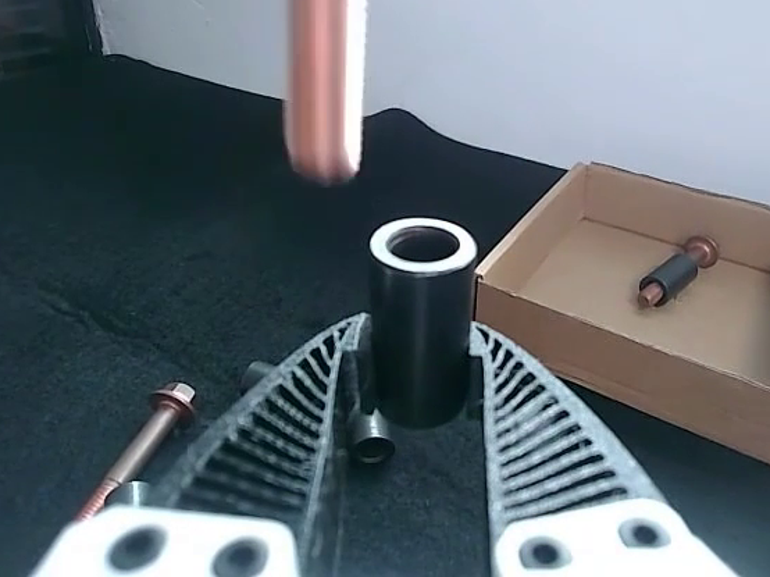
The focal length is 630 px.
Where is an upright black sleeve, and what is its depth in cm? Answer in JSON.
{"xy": [423, 321], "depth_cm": 11.5}
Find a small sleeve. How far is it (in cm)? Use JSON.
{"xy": [369, 438], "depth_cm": 26.0}
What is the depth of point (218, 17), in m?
0.60
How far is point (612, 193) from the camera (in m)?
0.41
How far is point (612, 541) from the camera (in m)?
0.07
